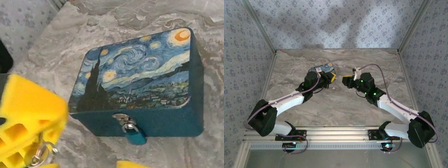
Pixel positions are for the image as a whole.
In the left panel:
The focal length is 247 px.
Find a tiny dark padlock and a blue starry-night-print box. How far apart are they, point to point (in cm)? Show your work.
Tiny dark padlock: at (134, 132), depth ≈ 33.1 cm
Blue starry-night-print box: at (139, 81), depth ≈ 31.7 cm
Gap in the image plane ≈ 7.0 cm
Depth gap = 33.1 - 31.7 = 1.4 cm
Straight-line distance = √(gap in the image plane² + depth gap²) = √(7.0² + 1.4²) = 7.1 cm
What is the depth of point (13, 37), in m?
0.759
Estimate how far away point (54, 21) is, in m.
0.755
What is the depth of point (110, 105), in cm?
31.7
